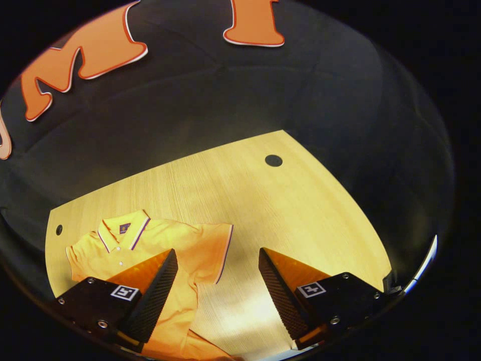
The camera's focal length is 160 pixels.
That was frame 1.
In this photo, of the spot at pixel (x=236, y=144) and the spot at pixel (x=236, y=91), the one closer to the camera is the spot at pixel (x=236, y=91).
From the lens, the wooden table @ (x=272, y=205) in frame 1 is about 0.368 meters away.
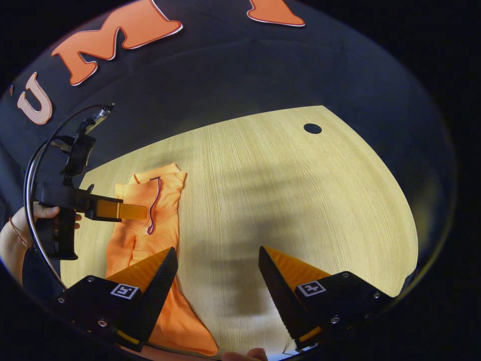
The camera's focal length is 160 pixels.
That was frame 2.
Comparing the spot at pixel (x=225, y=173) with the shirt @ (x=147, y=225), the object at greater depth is the spot at pixel (x=225, y=173).
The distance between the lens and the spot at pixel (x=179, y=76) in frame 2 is 0.318 meters.
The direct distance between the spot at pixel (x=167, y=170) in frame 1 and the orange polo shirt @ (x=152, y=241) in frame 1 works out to 0.255 meters.
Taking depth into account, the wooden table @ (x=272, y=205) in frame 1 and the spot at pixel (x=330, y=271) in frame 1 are 0.225 meters apart.
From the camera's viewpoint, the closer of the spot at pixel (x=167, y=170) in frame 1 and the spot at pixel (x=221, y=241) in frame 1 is the spot at pixel (x=221, y=241) in frame 1.
